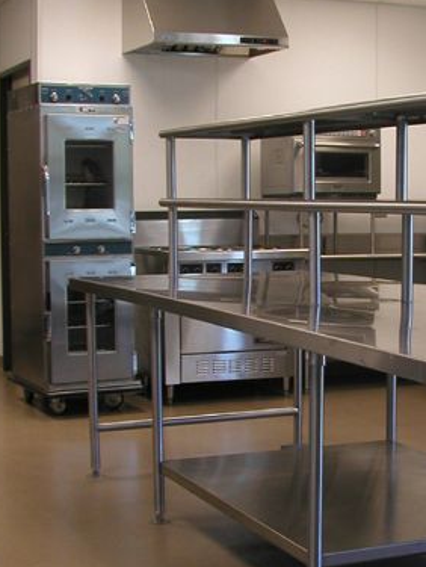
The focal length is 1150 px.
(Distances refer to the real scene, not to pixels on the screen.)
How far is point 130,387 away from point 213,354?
0.53 meters

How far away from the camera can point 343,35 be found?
7.58m

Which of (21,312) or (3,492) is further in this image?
(21,312)

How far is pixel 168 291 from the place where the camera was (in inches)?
161

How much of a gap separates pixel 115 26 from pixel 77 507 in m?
3.51

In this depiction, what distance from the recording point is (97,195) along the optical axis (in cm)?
657

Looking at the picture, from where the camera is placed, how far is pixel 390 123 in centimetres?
380

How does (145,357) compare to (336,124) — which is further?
(145,357)

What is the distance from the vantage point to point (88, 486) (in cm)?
474

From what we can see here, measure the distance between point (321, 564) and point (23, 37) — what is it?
16.2 ft

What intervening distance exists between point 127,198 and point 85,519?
253 cm

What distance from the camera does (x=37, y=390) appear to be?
6.41 m

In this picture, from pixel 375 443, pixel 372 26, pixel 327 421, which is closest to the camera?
pixel 375 443

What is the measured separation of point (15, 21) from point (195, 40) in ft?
4.71

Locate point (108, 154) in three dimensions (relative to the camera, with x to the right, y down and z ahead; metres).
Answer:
(-0.57, -0.71, 6.46)

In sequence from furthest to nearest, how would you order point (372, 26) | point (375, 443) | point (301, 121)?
1. point (372, 26)
2. point (375, 443)
3. point (301, 121)

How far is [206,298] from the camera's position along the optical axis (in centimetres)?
380

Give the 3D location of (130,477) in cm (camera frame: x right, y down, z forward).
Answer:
(-35, 81, 487)

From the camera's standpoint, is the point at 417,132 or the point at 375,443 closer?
the point at 375,443

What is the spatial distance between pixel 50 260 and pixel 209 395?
1265 millimetres

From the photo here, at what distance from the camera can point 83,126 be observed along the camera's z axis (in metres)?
6.29

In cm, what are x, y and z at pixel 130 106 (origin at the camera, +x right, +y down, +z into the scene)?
(-45, -96, 640)

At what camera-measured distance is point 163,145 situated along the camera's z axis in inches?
281
